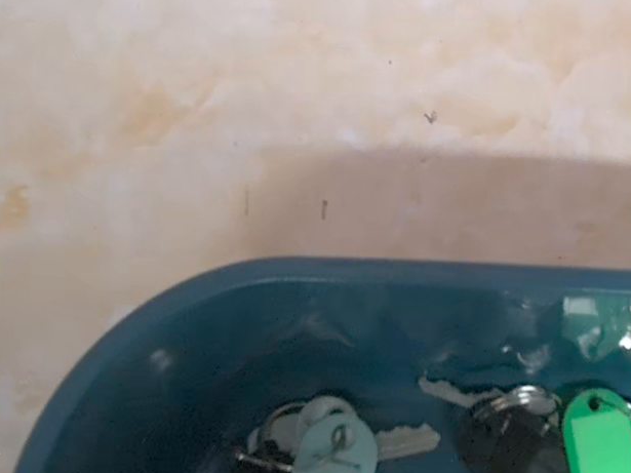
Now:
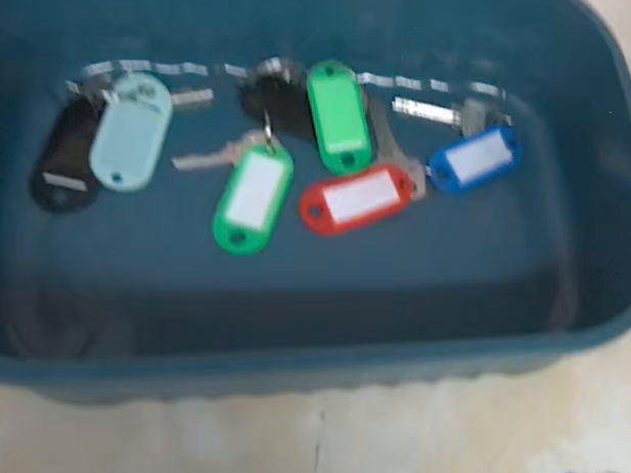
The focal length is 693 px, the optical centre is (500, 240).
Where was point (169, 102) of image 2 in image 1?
[374, 456]
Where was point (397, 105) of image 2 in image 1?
out of view
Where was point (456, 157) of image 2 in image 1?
out of view
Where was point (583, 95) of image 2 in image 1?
out of view
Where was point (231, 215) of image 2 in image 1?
out of view
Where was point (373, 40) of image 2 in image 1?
out of view
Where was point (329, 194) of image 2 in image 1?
out of view
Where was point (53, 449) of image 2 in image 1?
out of view
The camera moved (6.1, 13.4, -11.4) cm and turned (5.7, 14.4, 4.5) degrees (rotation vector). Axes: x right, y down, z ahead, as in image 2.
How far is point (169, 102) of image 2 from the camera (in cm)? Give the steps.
Same point in image 1: (374, 456)
Lens distortion: small, but non-square pixels can throw off triangulation
Estimated depth ≈ 28.9 cm
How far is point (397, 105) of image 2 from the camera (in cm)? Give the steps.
Same point in image 1: out of view, so can't triangulate
Estimated depth ≈ 32.6 cm
